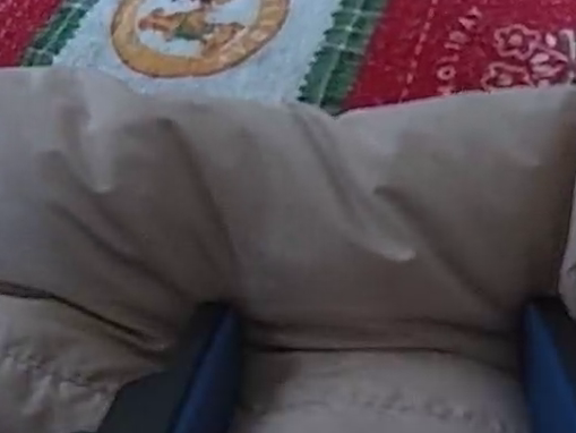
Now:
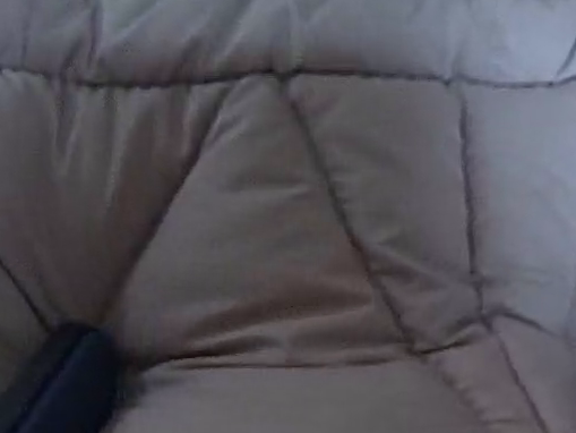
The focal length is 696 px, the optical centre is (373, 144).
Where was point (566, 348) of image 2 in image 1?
out of view
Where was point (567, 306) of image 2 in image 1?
out of view
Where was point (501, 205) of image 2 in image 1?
out of view
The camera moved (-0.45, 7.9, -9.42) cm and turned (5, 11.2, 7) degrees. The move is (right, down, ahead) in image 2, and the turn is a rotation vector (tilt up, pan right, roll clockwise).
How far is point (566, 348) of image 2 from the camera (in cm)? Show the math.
Match in image 1: out of view, so can't triangulate
Estimated depth ≈ 10.8 cm
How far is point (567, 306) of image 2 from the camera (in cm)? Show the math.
Match in image 1: out of view, so can't triangulate
Estimated depth ≈ 11.1 cm
